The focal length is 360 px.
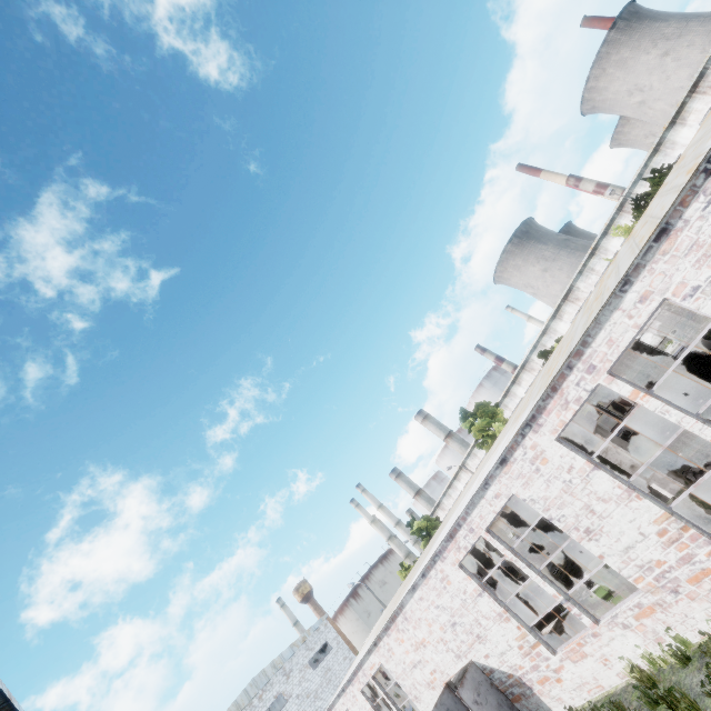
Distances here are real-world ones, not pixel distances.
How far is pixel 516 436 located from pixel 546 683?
25.1 feet

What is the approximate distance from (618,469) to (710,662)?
13849 mm

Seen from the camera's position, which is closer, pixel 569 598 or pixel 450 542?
pixel 569 598

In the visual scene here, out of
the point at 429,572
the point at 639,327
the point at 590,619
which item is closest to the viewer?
the point at 639,327

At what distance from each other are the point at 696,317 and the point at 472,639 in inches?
620

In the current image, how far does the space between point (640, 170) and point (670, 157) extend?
6.55ft

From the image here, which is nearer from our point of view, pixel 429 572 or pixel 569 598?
pixel 569 598

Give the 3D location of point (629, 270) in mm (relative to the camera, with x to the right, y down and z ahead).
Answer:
(5133, -1593, 6664)

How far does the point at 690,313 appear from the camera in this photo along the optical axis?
15.3m

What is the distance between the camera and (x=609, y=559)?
8203 millimetres

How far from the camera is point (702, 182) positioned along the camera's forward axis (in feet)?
18.9

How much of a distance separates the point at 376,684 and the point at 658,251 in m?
20.2

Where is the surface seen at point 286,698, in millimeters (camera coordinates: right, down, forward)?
(-6927, 34194, 35469)

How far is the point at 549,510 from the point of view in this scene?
29.0 ft

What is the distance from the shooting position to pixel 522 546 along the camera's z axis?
84.5ft

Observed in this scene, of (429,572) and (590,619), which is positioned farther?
(429,572)

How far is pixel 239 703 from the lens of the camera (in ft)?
112

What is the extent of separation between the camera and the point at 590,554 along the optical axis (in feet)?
52.1

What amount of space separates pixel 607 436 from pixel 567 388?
411cm

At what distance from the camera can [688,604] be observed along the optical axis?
740 cm

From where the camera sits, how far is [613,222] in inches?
1299

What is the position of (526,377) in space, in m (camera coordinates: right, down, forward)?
(20.04, 2.55, 41.78)

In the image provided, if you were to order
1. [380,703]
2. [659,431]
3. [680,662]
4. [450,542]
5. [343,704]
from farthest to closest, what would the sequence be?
[380,703], [343,704], [659,431], [450,542], [680,662]
